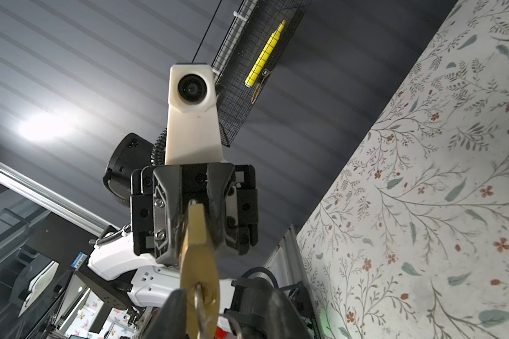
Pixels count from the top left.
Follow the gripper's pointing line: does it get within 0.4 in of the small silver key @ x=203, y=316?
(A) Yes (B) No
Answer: B
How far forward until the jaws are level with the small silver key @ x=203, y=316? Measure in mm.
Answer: 9 mm.
